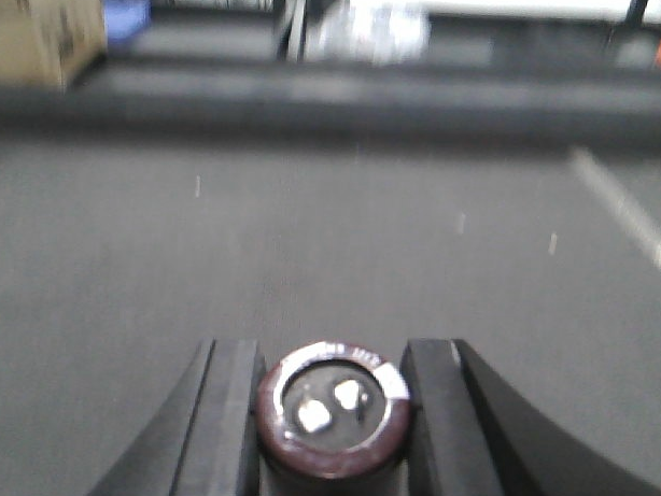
Operator: Depth estimate for the cylindrical capacitor @ (329,410), please.
Robot: 9.6 centimeters
Operator: Need to know the nearer one: the dark grey mat @ (333,239) or point (239,309).
Robot: Point (239,309)
Operator: Where along the depth axis is point (59,86), counting from the camera?
Robot: 67.2 centimeters
Operator: Could you estimate how far point (431,367) is from the camera?
Robot: 10.0 centimeters
Operator: closer to camera: point (155,465) or point (580,131)?
Robot: Point (155,465)
Operator: Camera-to-point (354,257) range?
Robot: 54.2 centimeters
Operator: At what distance from the camera does point (432,355) appear?
Robot: 10.4 centimeters
